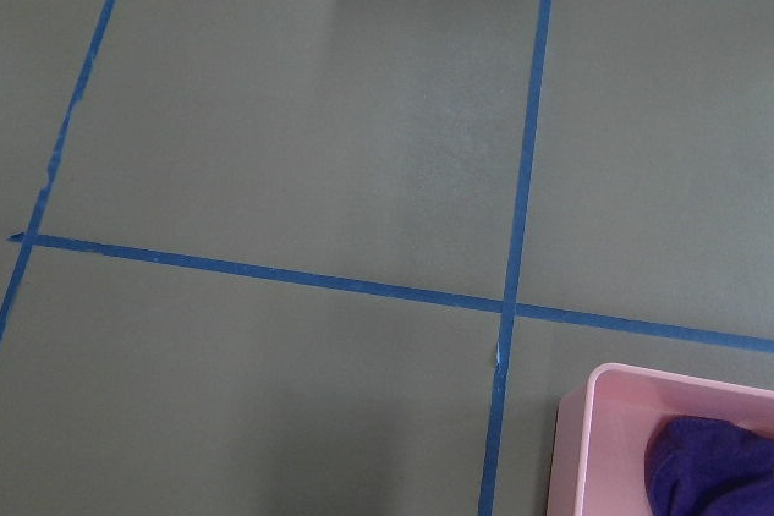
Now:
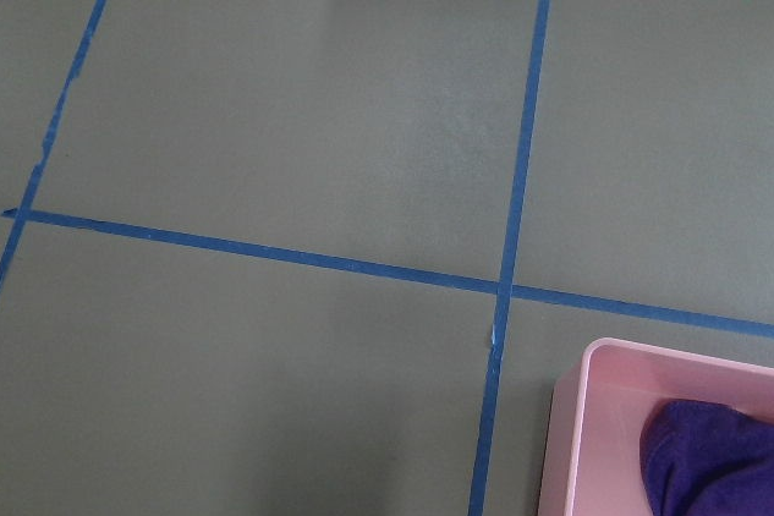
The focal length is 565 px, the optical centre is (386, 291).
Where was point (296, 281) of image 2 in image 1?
[302, 303]
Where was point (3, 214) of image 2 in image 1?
[10, 239]
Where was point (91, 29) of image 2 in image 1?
[93, 52]
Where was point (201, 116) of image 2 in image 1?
[204, 138]
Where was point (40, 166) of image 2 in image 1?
[46, 190]
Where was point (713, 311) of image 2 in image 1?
[715, 327]
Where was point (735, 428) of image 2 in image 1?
[738, 444]
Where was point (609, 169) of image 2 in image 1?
[610, 186]
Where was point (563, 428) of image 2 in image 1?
[568, 450]
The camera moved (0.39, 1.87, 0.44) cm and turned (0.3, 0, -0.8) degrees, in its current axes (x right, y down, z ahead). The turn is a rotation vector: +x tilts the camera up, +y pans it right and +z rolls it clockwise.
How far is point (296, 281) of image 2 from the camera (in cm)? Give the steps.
In image 1: (302, 303)
Lens distortion: small
Corrected for the turn = (302, 303) rotated by (-0.3, 0, 0.8) degrees = (302, 305)
Disparity in y = 305 − 281 = 24 px
Pixels from centre = 305 − 291 = 14 px
Depth = (focal length × move down − pixels from centre × move ahead) / disparity = (565 × 1.87 − 14 × 0.44) / 24 = (1056.55 − 6.16) / 24 = 1050.39 / 24 = 43.8 cm
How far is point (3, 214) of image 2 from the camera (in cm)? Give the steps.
In image 1: (10, 239)
Lens distortion: small
Corrected for the turn = (10, 239) rotated by (-0.3, 0, 0.8) degrees = (11, 237)
Disparity in y = 237 − 214 = 23 px
Pixels from centre = 237 − 291 = -54 px
Depth = (focal length × move down − pixels from centre × move ahead) / disparity = (565 × 1.87 − (-54) × 0.44) / 23 = (1056.55 − (-23.76)) / 23 = 1080.31 / 23 = 47.0 cm
